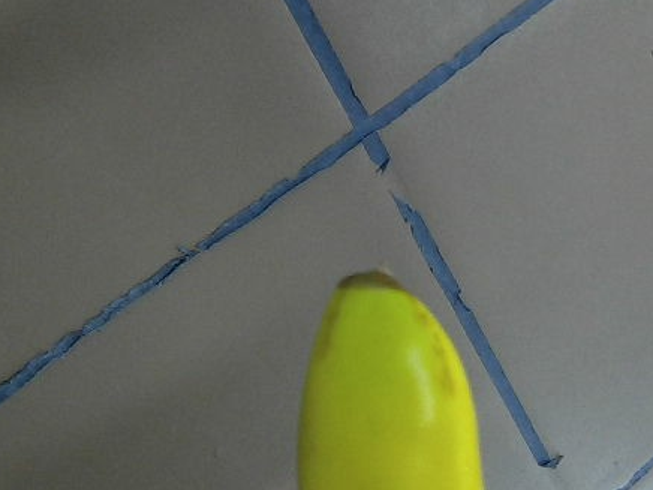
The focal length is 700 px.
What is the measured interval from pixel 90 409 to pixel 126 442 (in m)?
0.028

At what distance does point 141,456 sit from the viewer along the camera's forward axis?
0.373m

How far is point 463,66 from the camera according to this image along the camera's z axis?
0.371m

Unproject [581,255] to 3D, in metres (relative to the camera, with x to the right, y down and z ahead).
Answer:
(0.168, 0.007, 0.454)

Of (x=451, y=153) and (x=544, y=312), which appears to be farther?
(x=544, y=312)

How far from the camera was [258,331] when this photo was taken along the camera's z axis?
0.376 meters

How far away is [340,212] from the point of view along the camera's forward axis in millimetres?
371

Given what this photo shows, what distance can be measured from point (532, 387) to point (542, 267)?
9.0 cm

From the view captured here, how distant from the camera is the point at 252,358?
38.0cm

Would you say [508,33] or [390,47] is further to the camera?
[508,33]

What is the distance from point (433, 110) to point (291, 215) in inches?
3.77

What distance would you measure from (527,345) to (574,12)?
21.2 cm

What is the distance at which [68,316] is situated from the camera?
1.087 ft

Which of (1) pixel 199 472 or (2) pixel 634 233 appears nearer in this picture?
(1) pixel 199 472

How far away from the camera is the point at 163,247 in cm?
33.8

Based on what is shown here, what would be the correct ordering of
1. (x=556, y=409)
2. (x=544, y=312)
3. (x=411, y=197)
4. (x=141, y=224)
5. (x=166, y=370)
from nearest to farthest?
(x=141, y=224) < (x=166, y=370) < (x=411, y=197) < (x=544, y=312) < (x=556, y=409)

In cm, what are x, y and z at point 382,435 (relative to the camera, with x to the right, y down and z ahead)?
(1.1, 3.6, 13.3)

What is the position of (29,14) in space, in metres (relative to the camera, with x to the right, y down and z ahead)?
(-0.120, -0.093, 0.282)

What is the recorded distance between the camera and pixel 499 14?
1.208ft

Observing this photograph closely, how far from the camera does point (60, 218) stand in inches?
12.38

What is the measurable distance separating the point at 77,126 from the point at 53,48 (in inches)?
1.32

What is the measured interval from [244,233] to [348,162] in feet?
0.213

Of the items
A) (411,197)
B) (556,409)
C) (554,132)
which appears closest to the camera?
(411,197)
